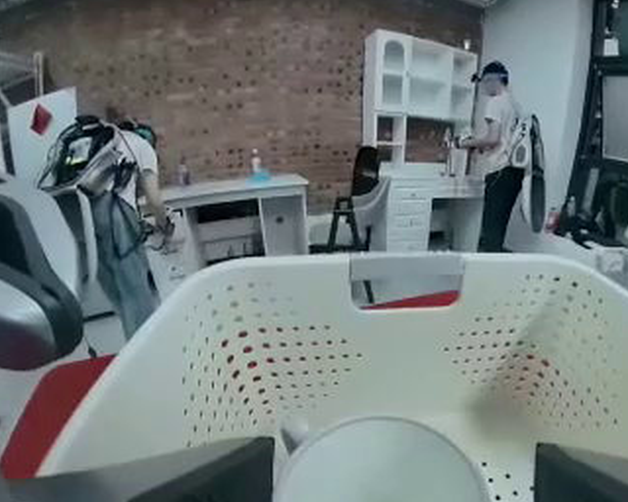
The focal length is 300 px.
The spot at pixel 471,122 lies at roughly 2.6 m from the camera.
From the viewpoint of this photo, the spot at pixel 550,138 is 1.9 m away.
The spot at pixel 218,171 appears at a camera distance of 2.5 m.
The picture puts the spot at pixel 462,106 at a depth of 2.5 m.
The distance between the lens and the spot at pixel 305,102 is 2.5 m.
